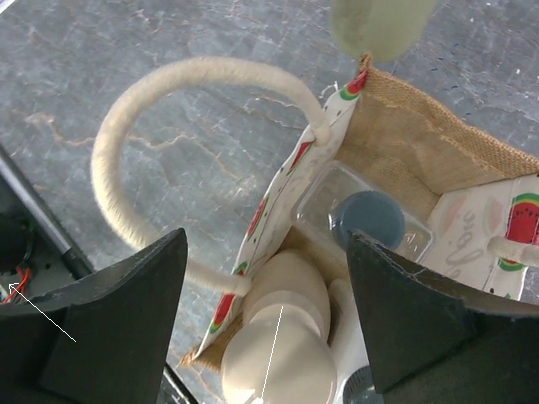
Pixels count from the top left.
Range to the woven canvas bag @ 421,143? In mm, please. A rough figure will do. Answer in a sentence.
Its depth is about 250 mm.

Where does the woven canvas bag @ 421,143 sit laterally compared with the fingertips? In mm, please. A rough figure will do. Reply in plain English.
119 mm to the right to line up with the woven canvas bag @ 421,143.

